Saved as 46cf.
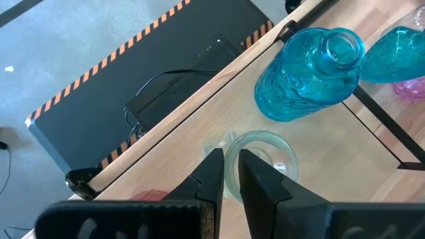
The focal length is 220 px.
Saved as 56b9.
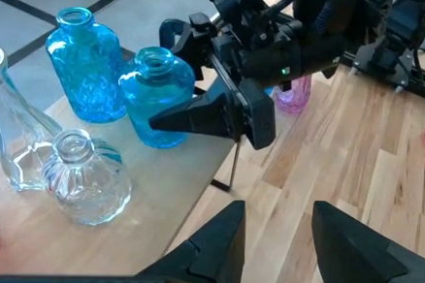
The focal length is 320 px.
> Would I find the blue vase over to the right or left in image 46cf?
right
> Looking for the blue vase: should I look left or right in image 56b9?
left
